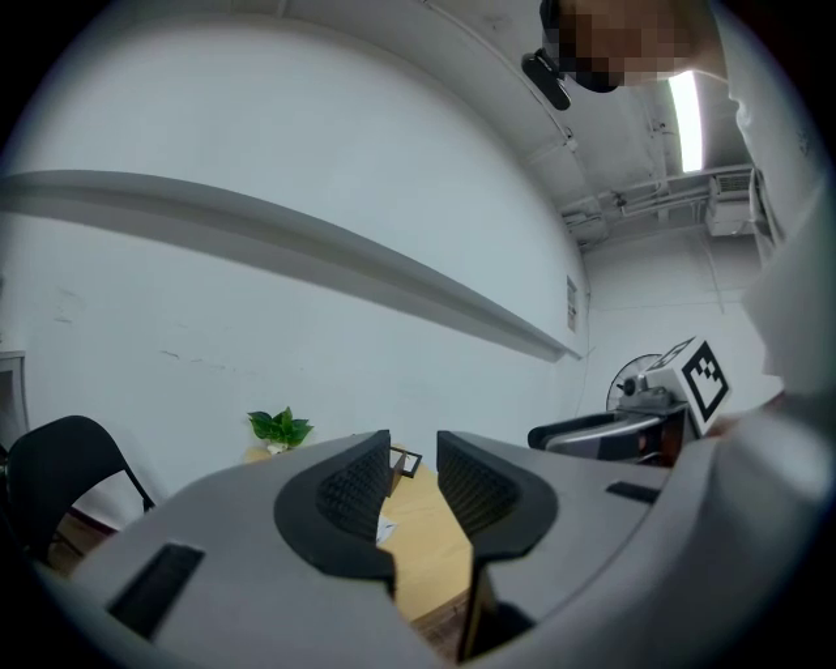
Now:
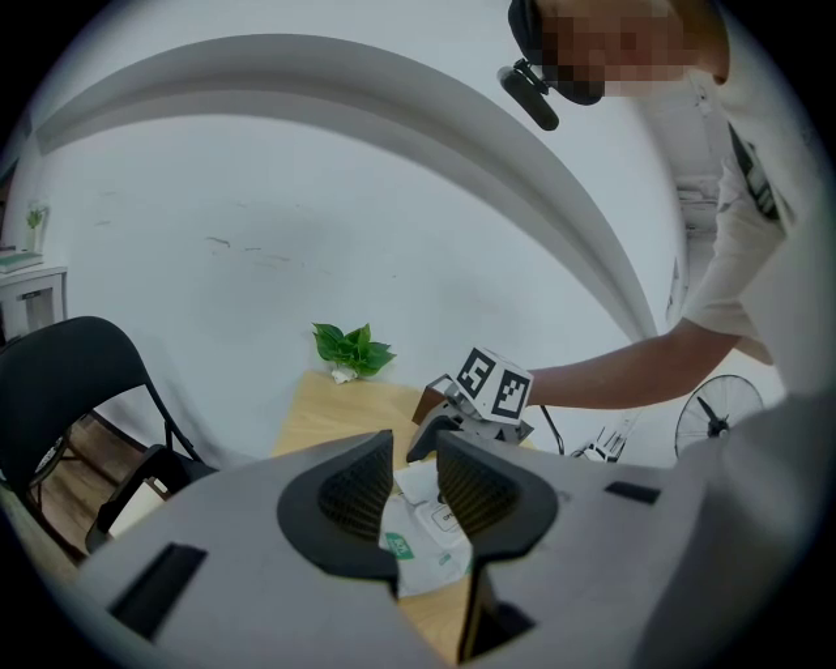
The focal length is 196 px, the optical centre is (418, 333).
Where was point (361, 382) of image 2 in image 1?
[291, 451]
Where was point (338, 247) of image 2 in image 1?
[258, 355]
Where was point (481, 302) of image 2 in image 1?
[373, 373]
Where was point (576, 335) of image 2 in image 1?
[473, 373]
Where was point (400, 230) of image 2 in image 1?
[300, 335]
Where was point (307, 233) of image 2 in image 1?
[234, 347]
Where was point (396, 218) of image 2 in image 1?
[296, 327]
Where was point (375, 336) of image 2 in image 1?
[294, 415]
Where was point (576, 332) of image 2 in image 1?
[472, 372]
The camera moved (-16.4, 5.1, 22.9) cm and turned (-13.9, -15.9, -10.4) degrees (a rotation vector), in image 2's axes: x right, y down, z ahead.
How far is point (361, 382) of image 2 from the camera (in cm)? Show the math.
Same point in image 1: (291, 451)
Lens distortion: too large to triangulate
Estimated depth: about 52.3 cm
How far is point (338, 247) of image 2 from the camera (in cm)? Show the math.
Same point in image 1: (258, 355)
Lens distortion: too large to triangulate
Estimated depth: about 44.2 cm
